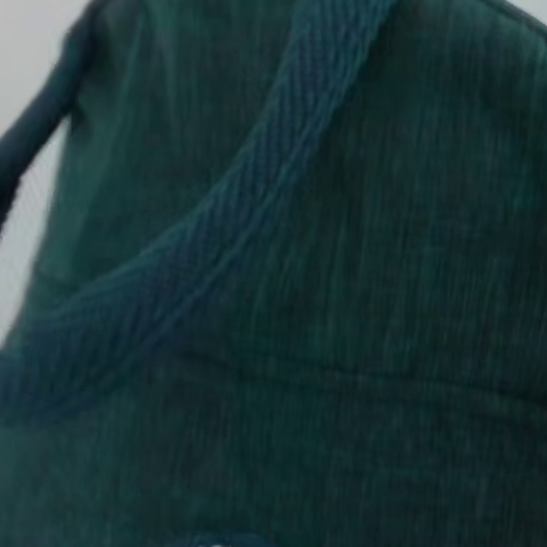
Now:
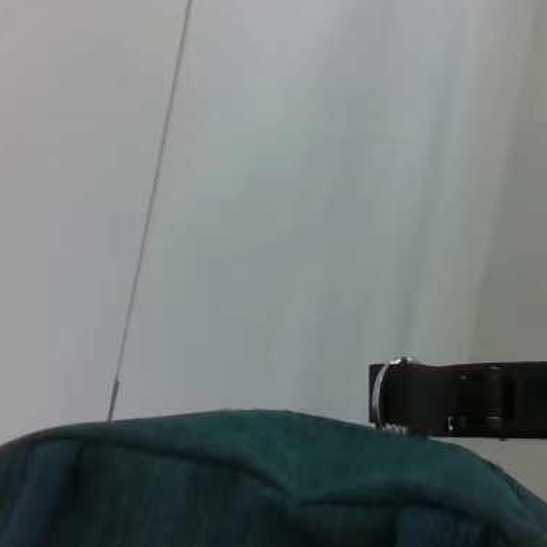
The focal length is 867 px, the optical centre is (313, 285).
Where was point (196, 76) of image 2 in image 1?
out of view
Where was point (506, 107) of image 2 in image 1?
out of view
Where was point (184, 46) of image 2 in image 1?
out of view
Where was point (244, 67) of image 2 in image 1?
out of view
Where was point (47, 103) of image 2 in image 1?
out of view
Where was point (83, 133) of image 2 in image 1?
out of view
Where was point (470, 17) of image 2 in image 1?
out of view
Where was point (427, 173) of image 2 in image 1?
out of view
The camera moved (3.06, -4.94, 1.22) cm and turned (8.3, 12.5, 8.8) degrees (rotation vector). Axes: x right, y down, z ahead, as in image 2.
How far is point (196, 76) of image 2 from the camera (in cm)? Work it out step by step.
Match in image 1: out of view, so can't triangulate
Depth by eye ≈ 64.6 cm
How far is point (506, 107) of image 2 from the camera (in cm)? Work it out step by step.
Match in image 1: out of view, so can't triangulate
Depth by eye ≈ 153.8 cm
